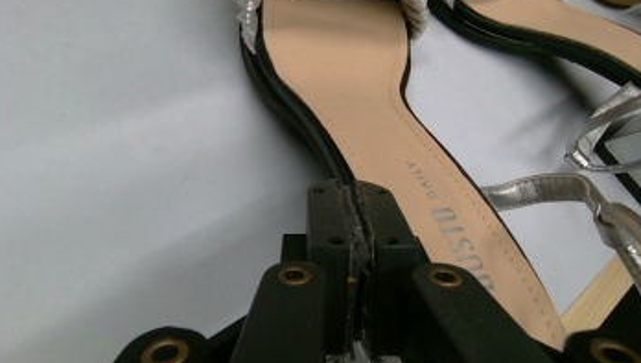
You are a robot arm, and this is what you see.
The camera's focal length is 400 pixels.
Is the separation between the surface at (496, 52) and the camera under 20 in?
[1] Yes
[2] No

1

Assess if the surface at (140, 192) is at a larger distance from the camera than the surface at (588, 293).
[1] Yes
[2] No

2

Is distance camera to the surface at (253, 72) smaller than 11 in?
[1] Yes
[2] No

1

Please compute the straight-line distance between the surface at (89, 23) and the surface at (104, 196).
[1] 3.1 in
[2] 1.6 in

1

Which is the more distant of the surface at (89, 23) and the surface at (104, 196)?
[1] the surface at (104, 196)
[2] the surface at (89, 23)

2

